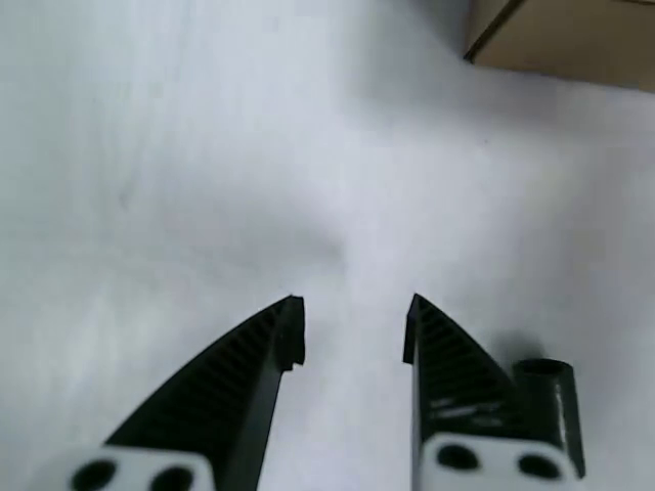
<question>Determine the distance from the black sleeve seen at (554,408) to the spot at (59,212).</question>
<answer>16.9 cm</answer>
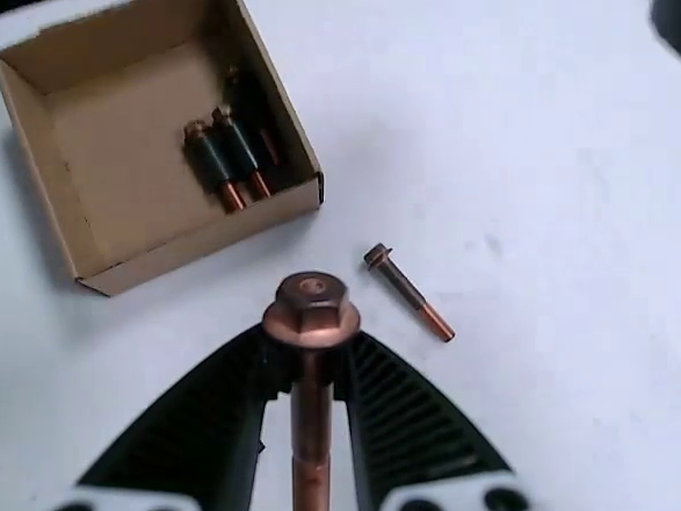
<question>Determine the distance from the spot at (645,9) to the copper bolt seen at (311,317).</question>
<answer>42.4 cm</answer>
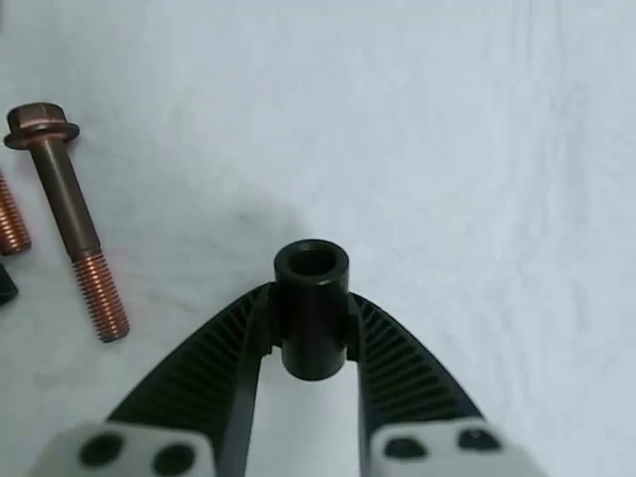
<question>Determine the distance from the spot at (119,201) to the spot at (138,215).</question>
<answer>0.8 cm</answer>
